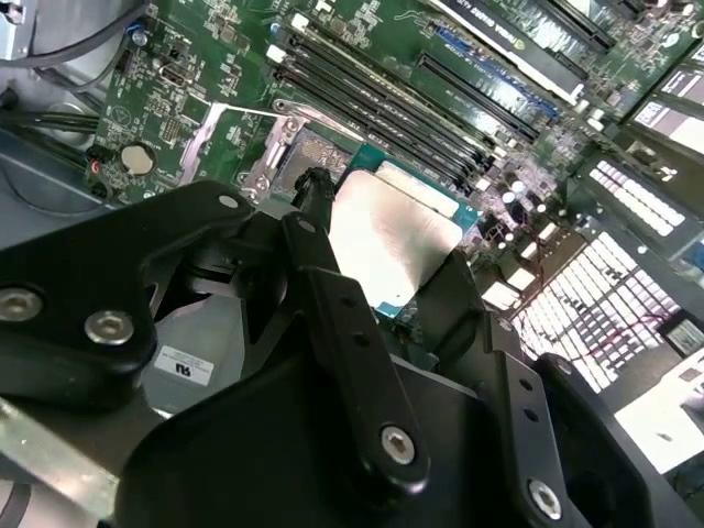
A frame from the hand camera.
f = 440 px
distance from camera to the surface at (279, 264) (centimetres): 10.8
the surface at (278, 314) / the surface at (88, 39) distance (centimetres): 19.8
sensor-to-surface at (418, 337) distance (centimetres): 37.5
